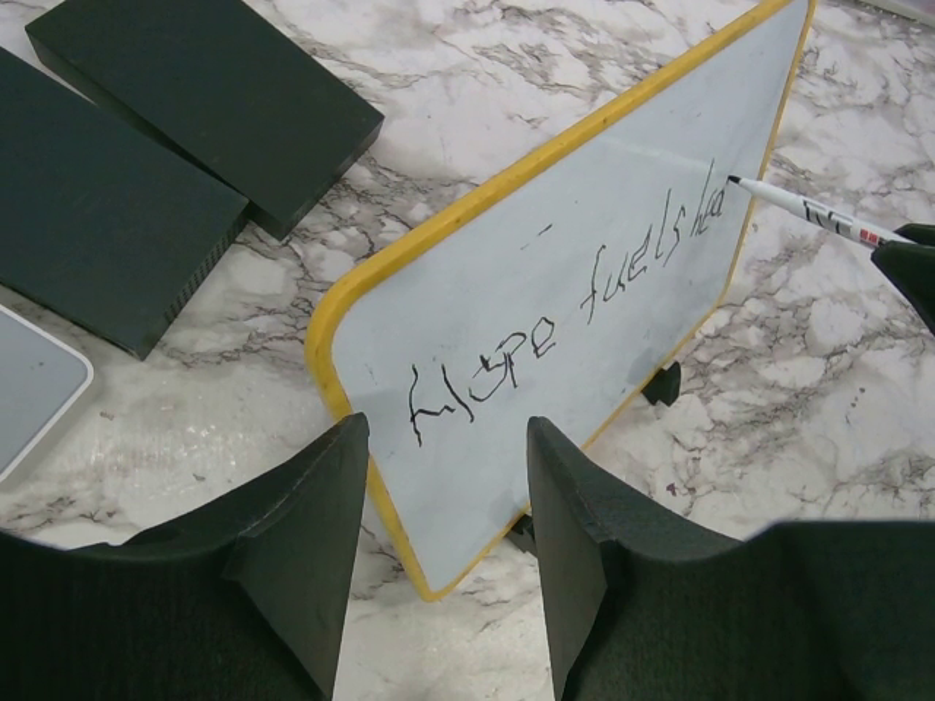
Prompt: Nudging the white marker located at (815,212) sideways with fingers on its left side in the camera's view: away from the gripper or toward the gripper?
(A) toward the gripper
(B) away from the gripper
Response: B

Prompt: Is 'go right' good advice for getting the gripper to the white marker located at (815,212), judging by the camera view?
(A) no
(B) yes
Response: B

